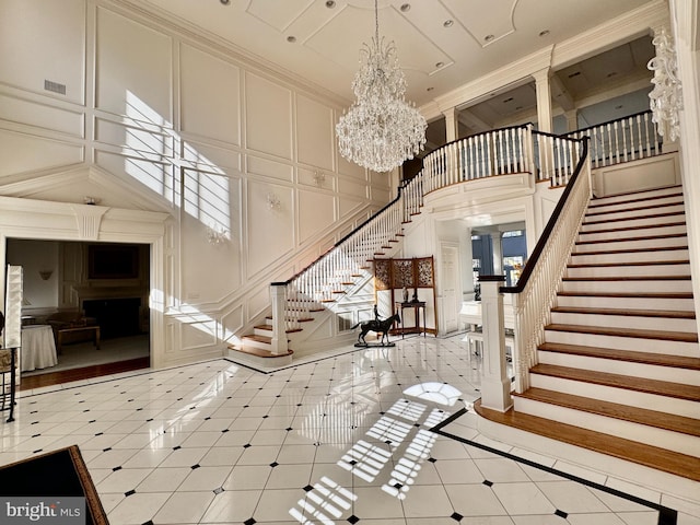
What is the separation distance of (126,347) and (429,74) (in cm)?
981

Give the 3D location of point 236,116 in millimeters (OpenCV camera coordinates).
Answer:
(-2424, -3127, 6781)

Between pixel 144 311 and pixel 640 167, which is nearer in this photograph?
pixel 640 167

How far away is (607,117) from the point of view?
32.8 feet

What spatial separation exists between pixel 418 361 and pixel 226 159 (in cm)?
546

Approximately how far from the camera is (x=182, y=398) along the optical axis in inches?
159

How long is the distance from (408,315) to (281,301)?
3468 mm

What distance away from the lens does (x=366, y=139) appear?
4758mm

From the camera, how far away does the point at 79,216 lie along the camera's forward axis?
4.77 metres

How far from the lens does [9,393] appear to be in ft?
13.3

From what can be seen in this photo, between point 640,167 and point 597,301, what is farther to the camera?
point 640,167

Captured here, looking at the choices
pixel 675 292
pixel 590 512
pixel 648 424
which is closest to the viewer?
pixel 590 512

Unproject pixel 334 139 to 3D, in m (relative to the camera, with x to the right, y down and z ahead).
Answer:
(-0.44, -3.41, 8.77)

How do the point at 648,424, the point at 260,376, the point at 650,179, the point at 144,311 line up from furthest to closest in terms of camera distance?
the point at 144,311, the point at 650,179, the point at 260,376, the point at 648,424

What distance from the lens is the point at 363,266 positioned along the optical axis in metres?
7.43

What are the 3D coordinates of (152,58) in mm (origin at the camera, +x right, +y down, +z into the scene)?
(-3572, -3691, 5730)

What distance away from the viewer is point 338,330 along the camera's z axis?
679 centimetres

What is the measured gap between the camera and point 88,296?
8.16 m

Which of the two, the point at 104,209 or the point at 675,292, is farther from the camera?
the point at 104,209

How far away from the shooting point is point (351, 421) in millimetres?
3295

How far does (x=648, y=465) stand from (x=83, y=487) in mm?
3955

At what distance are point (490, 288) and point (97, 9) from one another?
734 cm

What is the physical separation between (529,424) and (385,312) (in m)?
4.95
